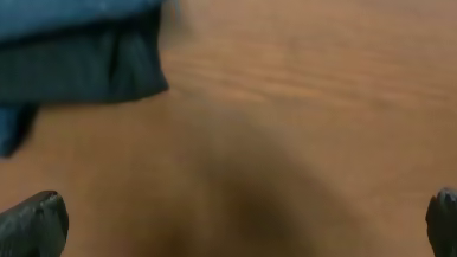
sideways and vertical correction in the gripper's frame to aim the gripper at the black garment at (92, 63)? left 11.1 cm, then down 4.1 cm
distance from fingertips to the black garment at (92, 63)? roughly 21.2 cm
